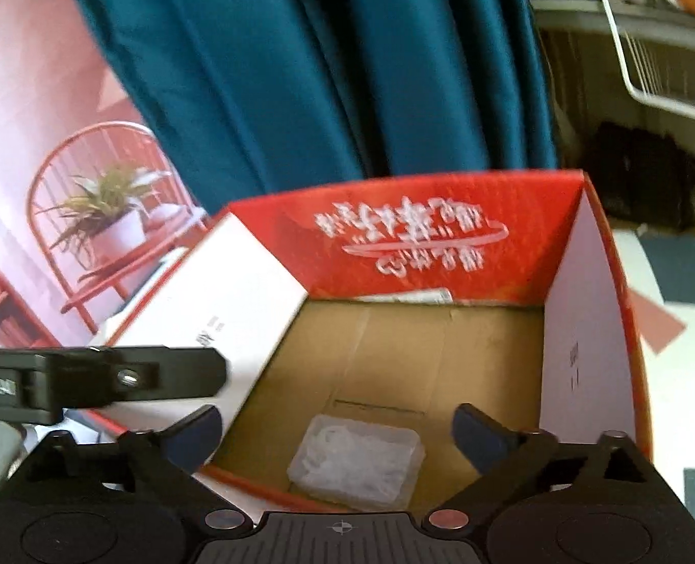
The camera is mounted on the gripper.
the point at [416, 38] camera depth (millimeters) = 304
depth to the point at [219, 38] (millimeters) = 318
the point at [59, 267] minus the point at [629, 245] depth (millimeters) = 426
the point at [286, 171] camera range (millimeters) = 450
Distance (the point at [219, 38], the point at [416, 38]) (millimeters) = 195
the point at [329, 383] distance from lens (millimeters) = 300
